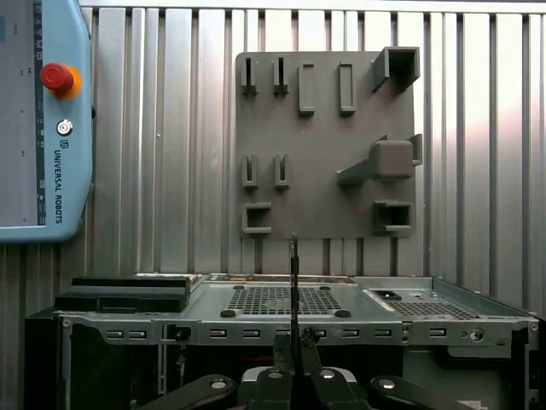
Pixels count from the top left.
Q: Depth estimate for the teach pendant at pixel [43, 128], please. Measure in meters. Round it.
A: 0.36 m
Q: What distance is the spot at [178, 55] from the camera at, in meters? Round it.
A: 0.40 m
Q: What depth would a depth sensor at the camera report for the spot at [95, 32], in meters? Round it.
A: 0.40 m
Q: what depth is the spot at [392, 222] at
Measure in meters. Round it.
A: 0.37 m
Q: Please tell me the depth of the spot at [14, 209] as seen from the camera. Measure in meters. Round it.
A: 0.37 m
Q: Find the distance between the spot at [480, 248] and the teach pendant at pixel [43, 128]. Measure in meters. Round it.
A: 0.51 m
Q: Checking: how far is the spot at [392, 222] from the spot at [14, 209], in meters? Round it.
A: 0.42 m
